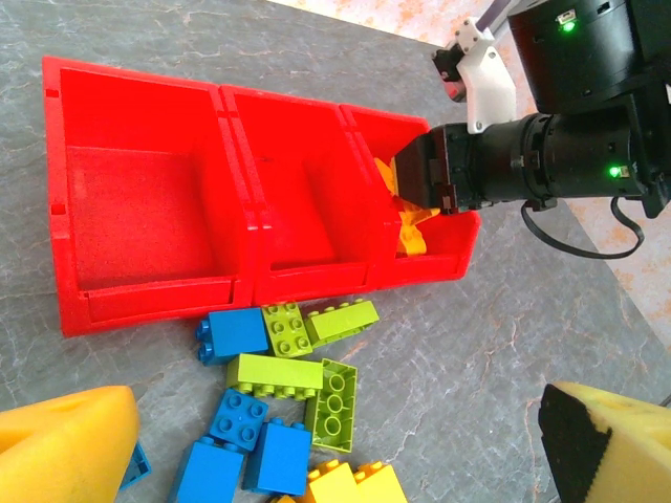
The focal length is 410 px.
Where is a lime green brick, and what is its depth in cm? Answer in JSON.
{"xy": [262, 376], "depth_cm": 28.1}
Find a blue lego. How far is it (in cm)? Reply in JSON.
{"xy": [276, 471], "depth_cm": 25.6}
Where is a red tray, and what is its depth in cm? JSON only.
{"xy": [203, 198], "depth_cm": 35.2}
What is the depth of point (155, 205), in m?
0.341
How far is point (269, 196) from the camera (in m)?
0.405
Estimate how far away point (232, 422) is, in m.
0.266
